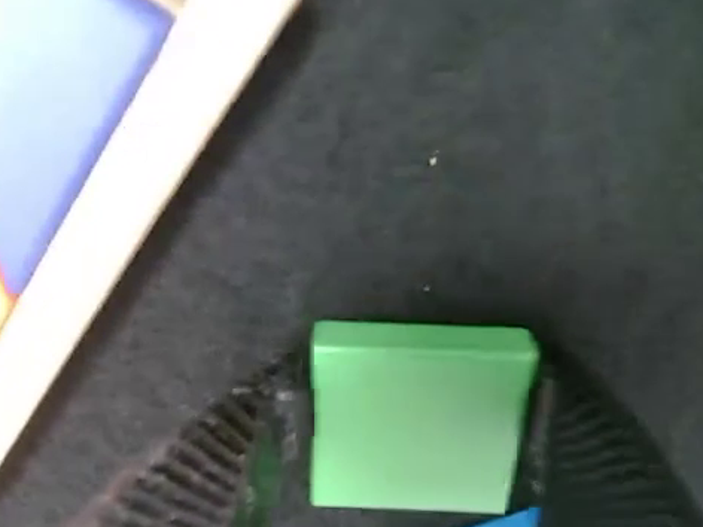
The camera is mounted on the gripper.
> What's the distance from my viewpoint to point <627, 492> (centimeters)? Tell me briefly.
It's about 9.0 centimetres away.
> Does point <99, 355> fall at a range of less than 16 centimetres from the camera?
yes
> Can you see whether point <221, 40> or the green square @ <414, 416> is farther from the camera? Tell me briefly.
My answer is the green square @ <414, 416>.
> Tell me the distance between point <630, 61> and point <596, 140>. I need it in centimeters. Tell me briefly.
Roughly 1.1 centimetres.
